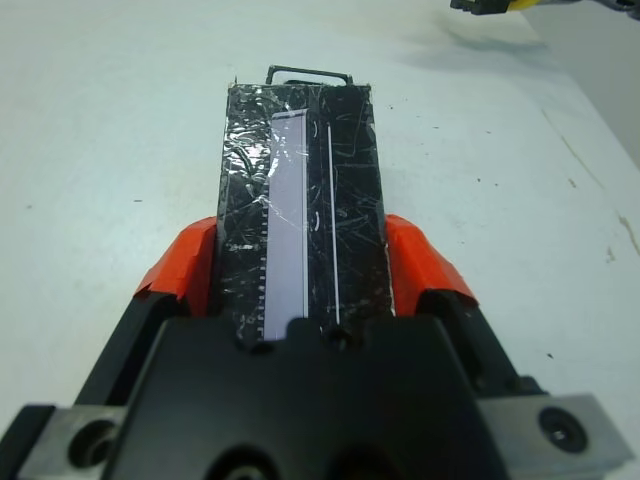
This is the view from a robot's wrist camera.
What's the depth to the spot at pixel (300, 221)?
107 millimetres
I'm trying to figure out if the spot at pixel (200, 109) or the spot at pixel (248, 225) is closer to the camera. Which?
The spot at pixel (248, 225)
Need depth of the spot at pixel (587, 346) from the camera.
123 millimetres
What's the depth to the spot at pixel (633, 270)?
147 millimetres
